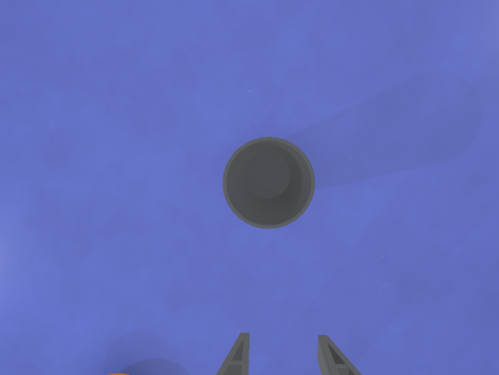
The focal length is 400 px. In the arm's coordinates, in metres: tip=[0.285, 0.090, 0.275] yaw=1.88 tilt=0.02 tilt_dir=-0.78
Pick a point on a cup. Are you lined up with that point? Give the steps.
Cup: at (268, 183)
Going straight down, the gripper lands at: (270, 216)
Gap right in the picture ≈ -0.003 m
Gap up in the picture ≈ 0.034 m
Picture right, in the arm's axes = (cos(yaw), sin(yaw)) = (cos(1.88), sin(1.88)) = (-0.304, 0.953)
Picture up, in the arm's axes = (-sin(yaw), cos(yaw)) = (-0.953, -0.304)
Move = gap right · picture right + gap up · picture up = -0.003 · (-0.304, 0.953) + 0.034 · (-0.953, -0.304) = (-0.031, -0.013) m
Target = tip + move = (0.285, 0.090) + (-0.031, -0.013) = (0.254, 0.077) m
Distance to move = √((-0.031)² + (-0.013)²) = 0.034 m
Lined up (within 0.02 m)? 0.034 ≥ 0.02, so no
